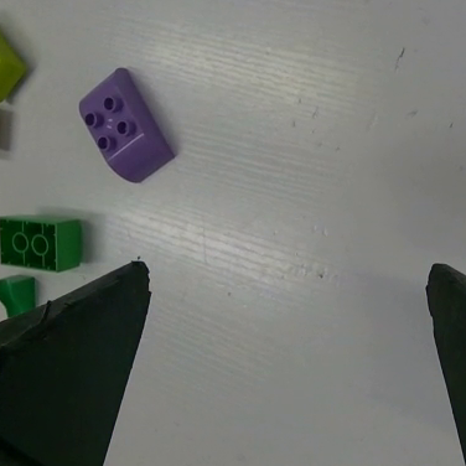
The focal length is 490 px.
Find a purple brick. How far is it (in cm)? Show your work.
Location: (124, 129)
Edges: (99, 84), (149, 174)
Size in pixels = √((149 − 99)² + (174 − 84)²) = 103 px
Real size ≈ 5.9 cm
Depth = focal length × real size ÷ size in pixels = 490 × 5.9 ÷ 103 = 28.1 cm
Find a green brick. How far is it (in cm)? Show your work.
Location: (34, 241)
Edges: (0, 243), (81, 243)
Size in pixels = 81 − 0 = 81 px
Real size ≈ 5.2 cm
Depth = focal length × real size ÷ size in pixels = 490 × 5.2 ÷ 81 = 31.5 cm
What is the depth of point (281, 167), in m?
0.273
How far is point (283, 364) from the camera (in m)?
0.285
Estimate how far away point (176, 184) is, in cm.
29.4
